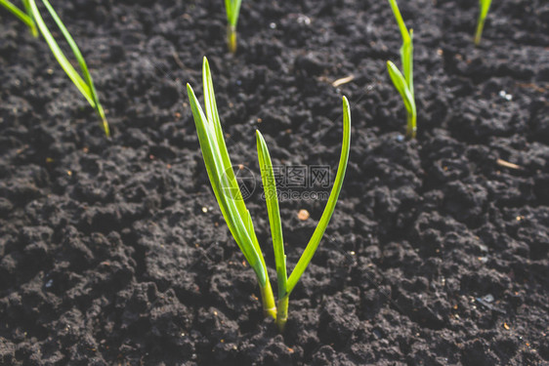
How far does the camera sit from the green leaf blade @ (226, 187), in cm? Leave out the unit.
32.6

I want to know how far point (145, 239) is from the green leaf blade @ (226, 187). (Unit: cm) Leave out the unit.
12.5

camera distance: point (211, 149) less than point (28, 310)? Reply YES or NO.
YES

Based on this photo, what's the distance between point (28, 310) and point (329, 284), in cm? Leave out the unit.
18.4

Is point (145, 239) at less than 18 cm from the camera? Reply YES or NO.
NO

